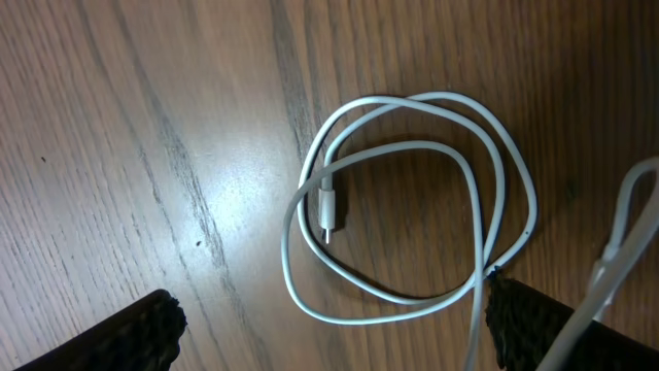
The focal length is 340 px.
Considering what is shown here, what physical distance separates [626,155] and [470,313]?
90 millimetres

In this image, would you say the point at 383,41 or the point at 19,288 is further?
the point at 19,288

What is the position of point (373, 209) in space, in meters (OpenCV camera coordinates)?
(0.018, 0.010, 0.147)

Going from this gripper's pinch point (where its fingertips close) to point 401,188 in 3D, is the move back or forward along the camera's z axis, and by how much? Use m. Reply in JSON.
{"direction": "forward", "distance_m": 0.048}

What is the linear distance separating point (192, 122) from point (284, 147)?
0.044m

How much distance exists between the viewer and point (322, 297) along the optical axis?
0.161 meters

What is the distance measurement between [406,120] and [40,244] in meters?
0.201

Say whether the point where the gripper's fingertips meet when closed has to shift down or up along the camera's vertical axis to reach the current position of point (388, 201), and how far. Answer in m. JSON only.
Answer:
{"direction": "up", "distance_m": 0.027}

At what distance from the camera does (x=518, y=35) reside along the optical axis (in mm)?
124

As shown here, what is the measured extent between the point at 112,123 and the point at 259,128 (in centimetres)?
7.2

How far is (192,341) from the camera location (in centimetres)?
17.9

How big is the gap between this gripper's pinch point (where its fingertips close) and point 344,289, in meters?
0.065

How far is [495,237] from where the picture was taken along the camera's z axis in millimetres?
142

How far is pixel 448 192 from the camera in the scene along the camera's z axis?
14.1 cm

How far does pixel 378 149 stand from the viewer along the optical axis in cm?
14.0

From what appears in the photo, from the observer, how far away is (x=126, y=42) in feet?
0.479

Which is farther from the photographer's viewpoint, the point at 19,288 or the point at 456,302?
the point at 19,288

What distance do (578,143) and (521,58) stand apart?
0.132ft

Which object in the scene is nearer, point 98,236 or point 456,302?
point 456,302

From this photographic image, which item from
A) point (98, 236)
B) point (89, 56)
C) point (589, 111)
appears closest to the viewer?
point (589, 111)

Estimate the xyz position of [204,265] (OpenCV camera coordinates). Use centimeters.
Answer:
(-6.4, 3.9, 16.6)

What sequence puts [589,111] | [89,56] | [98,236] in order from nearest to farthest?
1. [589,111]
2. [89,56]
3. [98,236]

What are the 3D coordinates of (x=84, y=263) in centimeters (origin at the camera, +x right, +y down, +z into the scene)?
(-13.2, 4.1, 17.7)

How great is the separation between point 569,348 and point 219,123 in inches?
5.53

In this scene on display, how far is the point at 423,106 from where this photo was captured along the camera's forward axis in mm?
133

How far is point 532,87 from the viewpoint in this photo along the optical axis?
127mm

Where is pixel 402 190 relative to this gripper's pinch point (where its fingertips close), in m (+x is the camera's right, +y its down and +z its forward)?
(0.031, -0.032, 0.048)
